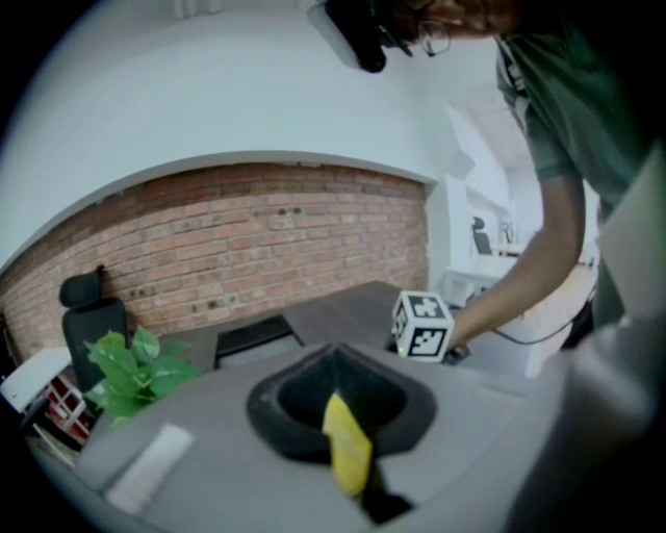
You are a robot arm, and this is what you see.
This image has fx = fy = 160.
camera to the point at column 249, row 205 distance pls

Approx. 60.6 centimetres.

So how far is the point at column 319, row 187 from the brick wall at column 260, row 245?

Approx. 40.3 centimetres.

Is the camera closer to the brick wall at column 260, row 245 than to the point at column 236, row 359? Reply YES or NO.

NO.

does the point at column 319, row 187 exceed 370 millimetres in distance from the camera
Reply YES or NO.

YES.

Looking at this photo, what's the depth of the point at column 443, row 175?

Approx. 92.2 centimetres.

